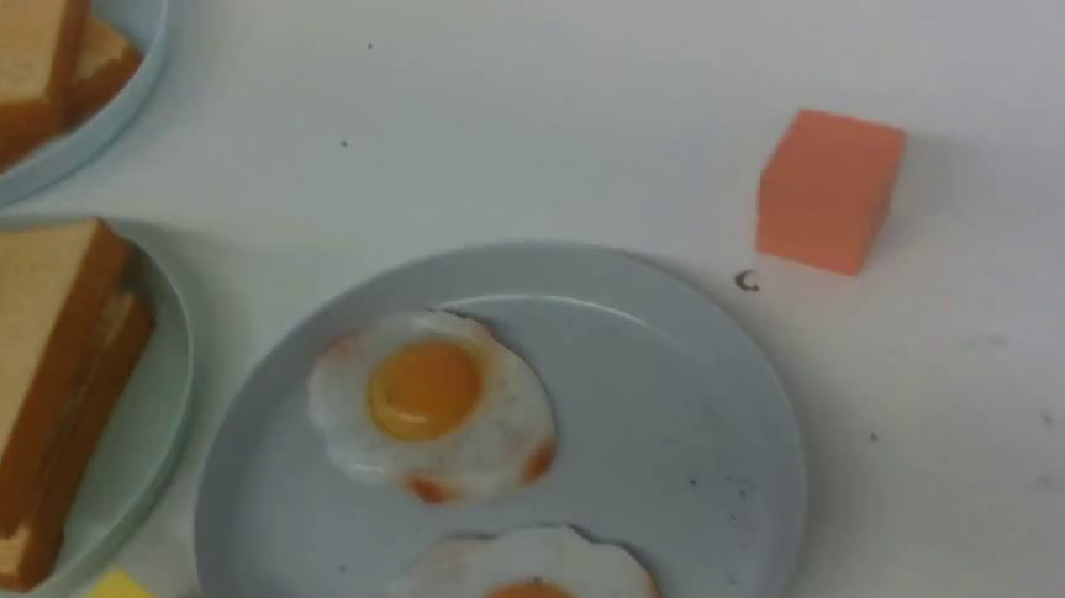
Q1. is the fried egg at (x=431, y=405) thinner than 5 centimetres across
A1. No.

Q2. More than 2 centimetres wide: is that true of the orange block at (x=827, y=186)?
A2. Yes.

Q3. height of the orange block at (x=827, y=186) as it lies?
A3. Roughly 3.7 centimetres.

